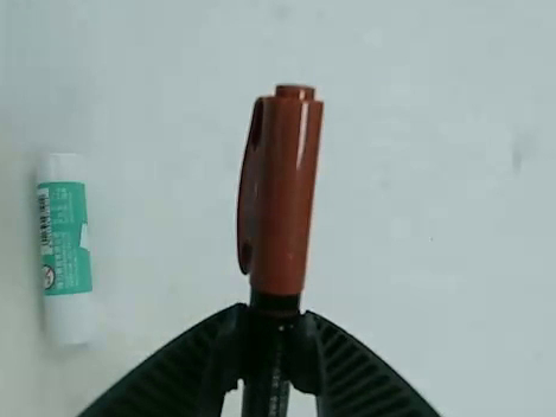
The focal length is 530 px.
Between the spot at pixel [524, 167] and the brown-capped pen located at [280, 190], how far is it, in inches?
about 9.6 inches
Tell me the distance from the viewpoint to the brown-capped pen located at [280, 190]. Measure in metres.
about 0.117 metres
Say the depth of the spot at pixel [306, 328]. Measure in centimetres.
about 12.3 centimetres
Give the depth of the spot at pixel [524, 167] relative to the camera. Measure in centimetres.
about 31.4 centimetres
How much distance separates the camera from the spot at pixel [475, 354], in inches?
about 11.7 inches
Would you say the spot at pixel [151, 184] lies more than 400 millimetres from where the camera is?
no
